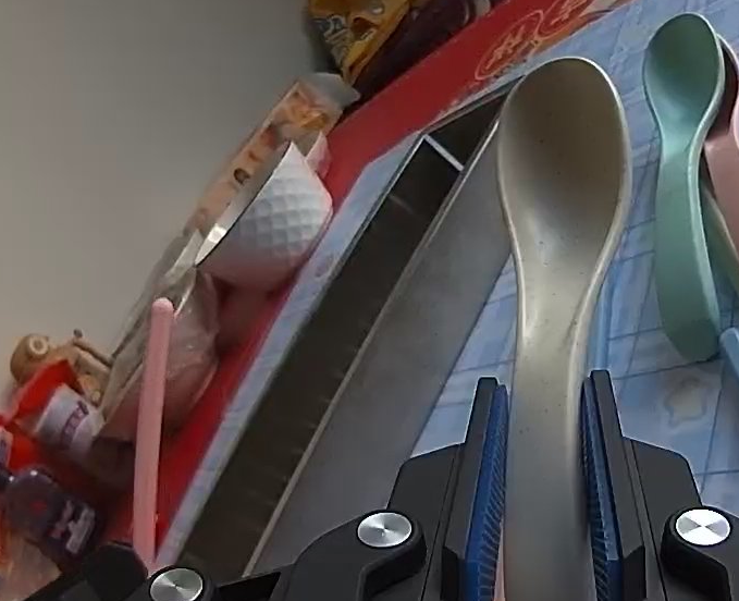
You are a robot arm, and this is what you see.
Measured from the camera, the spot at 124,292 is 36 in away.
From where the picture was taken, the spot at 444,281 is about 11 in away.
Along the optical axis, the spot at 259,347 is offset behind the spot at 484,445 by 18 in.
